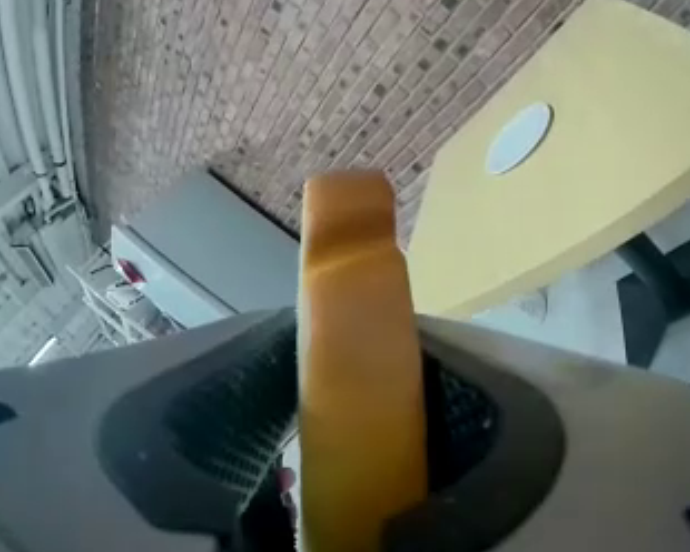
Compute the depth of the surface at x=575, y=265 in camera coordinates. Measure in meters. 0.36 m.
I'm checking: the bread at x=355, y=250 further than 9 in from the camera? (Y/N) N.
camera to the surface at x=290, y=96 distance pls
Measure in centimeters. 121 cm.
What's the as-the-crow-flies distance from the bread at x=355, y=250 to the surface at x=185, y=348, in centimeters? 5 cm.
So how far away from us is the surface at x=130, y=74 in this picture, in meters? 1.44 m.
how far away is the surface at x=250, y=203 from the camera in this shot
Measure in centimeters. 189 cm.
